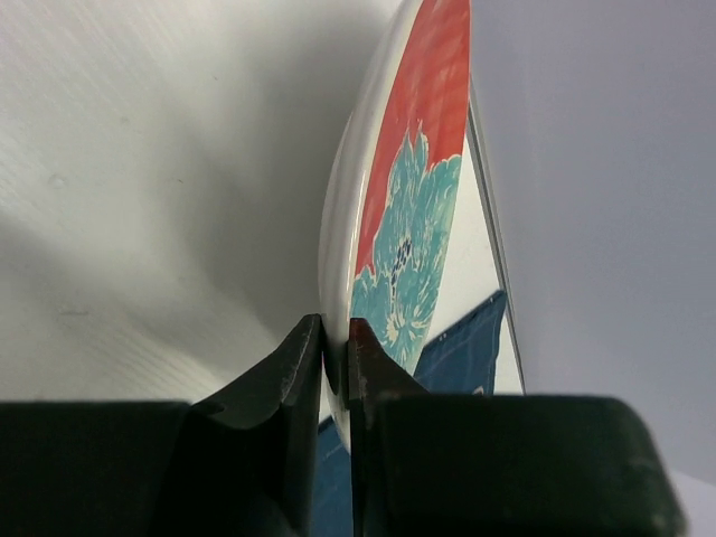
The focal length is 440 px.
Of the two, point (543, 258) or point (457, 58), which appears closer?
point (457, 58)

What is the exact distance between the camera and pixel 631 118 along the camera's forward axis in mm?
309

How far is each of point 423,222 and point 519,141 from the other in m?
0.198

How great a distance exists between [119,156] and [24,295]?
0.052 m

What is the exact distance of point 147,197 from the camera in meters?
0.152

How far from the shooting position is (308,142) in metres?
0.210

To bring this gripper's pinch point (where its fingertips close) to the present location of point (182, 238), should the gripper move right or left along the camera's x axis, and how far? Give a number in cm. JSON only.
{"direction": "left", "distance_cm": 6.0}

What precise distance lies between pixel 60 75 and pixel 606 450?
0.512 ft

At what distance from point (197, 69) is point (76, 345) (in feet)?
0.344

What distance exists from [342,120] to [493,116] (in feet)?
0.651

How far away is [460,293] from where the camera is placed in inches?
15.74

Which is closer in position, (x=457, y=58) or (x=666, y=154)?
(x=457, y=58)

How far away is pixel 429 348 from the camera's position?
1.193ft

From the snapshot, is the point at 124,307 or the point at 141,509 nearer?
the point at 141,509

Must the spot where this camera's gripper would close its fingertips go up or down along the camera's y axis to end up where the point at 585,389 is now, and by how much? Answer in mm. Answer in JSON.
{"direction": "down", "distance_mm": 150}

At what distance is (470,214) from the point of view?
0.384m

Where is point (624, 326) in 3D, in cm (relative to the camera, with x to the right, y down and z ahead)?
(30.3, 5.6, 48.4)

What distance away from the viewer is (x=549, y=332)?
57.2 cm

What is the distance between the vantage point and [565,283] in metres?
0.484

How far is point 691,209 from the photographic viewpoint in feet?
1.107

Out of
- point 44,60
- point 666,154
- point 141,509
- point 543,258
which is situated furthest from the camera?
point 543,258

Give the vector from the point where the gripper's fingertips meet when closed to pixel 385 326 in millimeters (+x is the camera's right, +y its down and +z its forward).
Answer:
(21, 7, 59)

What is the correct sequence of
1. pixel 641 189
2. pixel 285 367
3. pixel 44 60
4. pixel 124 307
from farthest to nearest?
pixel 641 189
pixel 124 307
pixel 44 60
pixel 285 367

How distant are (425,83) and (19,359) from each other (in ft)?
0.610

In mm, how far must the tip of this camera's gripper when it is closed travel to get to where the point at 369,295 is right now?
38

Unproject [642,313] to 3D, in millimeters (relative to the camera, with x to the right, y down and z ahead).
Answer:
(304, 40, 455)

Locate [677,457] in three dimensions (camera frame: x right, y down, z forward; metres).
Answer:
(0.483, 0.271, 0.645)
